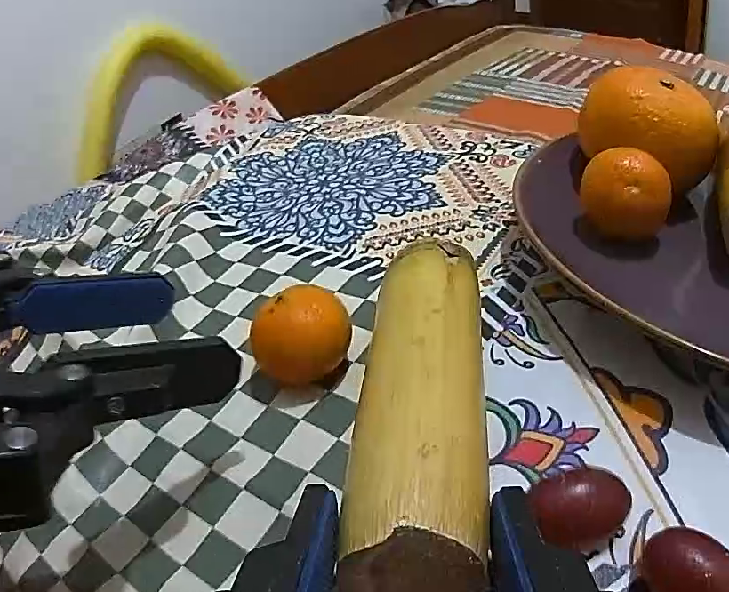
Say the depth of the surface at (119,144).
Options: 229.5 centimetres | 66.1 centimetres | 123.2 centimetres | 427.5 centimetres
Answer: 123.2 centimetres
Say the depth of the surface at (152,106).
Options: 203.6 centimetres | 325.4 centimetres | 127.4 centimetres | 520.2 centimetres
Answer: 127.4 centimetres
Say the depth of the surface at (260,430).
Options: 28.8 centimetres | 17.4 centimetres
Answer: 17.4 centimetres
Say the depth of the surface at (54,546).
Options: 14.5 centimetres | 7.7 centimetres
Answer: 14.5 centimetres
Say the depth of the surface at (319,572).
Options: 6.0 centimetres | 3.9 centimetres | 2.6 centimetres | 9.1 centimetres
Answer: 9.1 centimetres
Say the depth of the surface at (410,60).
Options: 59.2 centimetres | 307.7 centimetres | 102.6 centimetres | 177.7 centimetres
Answer: 102.6 centimetres
